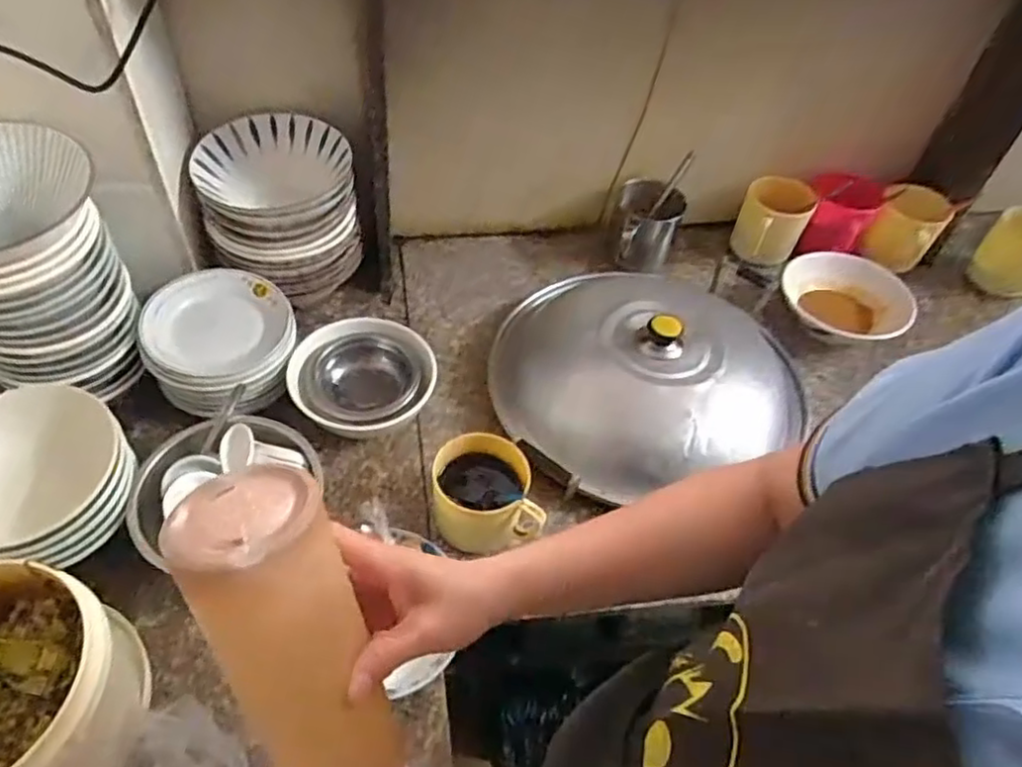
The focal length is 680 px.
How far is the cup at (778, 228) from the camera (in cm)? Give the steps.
Endpoints: (789, 177), (752, 267)
Real size ≈ 14.6 cm
Size in the image = √((789 - 752)² + (267 - 177)²) = 97 px
Distance = focal length · real size / size in the image = 680 · 14.6 / 97 = 102.4 cm
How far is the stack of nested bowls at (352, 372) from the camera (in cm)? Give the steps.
Endpoints: (285, 378), (437, 378)
Real size ≈ 18.3 cm
Size in the image = 437 - 285 = 152 px
Distance = focal length · real size / size in the image = 680 · 18.3 / 152 = 81.9 cm
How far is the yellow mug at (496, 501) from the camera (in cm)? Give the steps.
Endpoints: (488, 432), (488, 556)
Real size ≈ 13.2 cm
Size in the image = 556 - 432 = 124 px
Distance = focal length · real size / size in the image = 680 · 13.2 / 124 = 72.4 cm
